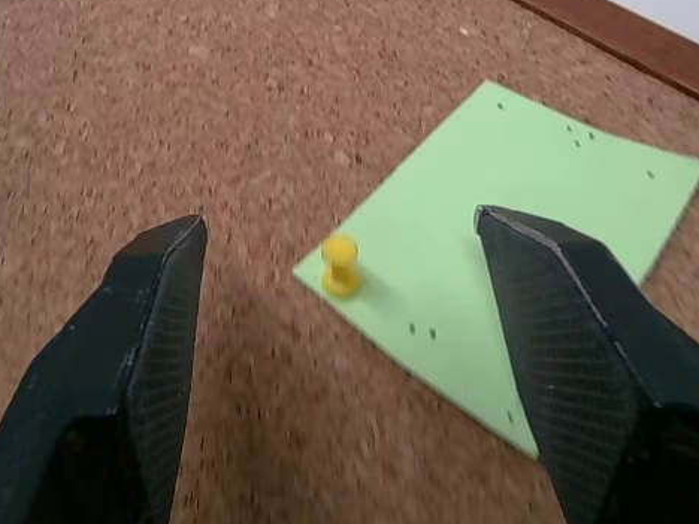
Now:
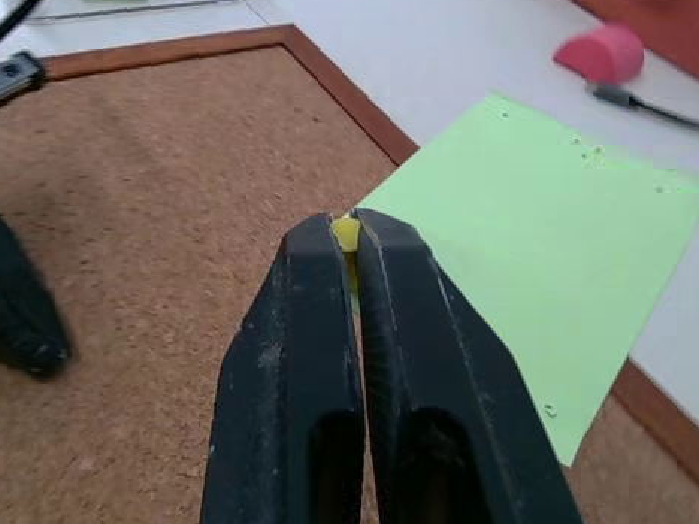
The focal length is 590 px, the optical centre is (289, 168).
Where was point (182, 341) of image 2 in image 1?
[77, 149]
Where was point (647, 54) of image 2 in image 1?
out of view
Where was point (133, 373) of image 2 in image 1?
[16, 200]
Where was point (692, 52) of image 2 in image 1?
out of view
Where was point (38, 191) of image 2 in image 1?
out of view
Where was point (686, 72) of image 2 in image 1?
out of view
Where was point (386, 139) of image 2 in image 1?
out of view
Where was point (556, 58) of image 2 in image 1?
out of view
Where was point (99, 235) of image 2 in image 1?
out of view
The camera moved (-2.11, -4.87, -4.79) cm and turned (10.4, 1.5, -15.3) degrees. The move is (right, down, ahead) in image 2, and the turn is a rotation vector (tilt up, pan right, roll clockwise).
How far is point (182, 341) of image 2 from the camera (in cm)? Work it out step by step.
Match in image 1: (77, 149)
Lens distortion: small
With the camera's turn undone = (77, 149) rotated by (-10.4, -1.5, 15.3) degrees = (58, 197)
Disparity in y = 197 - 341 = -144 px
Pixels from centre = 197 - 168 = 29 px
Depth = (focal length * move down - pixels from centre * move ahead) / disparity = (590 * (-4.87) - 29 * (-4.79)) / (-144) = (-2873.3 - (-138.91)) / (-144) = -2734.39 / (-144) = 19.0 cm
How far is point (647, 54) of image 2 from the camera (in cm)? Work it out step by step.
Match in image 1: out of view, so can't triangulate
Depth ~ 43.8 cm
